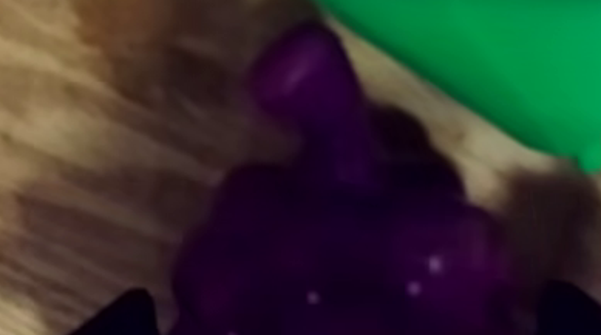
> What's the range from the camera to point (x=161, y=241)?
0.137 m
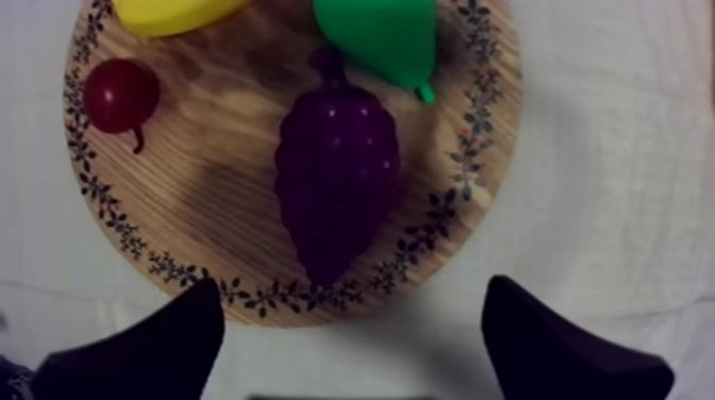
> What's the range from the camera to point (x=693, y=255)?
0.253 m
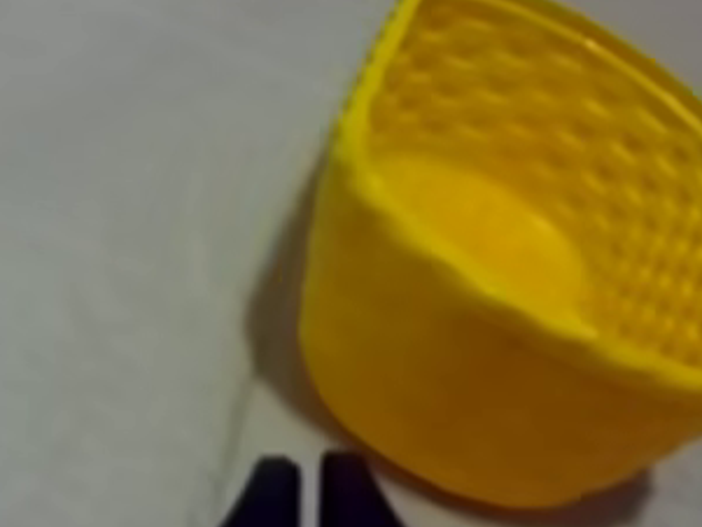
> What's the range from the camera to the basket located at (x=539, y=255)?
0.447 m
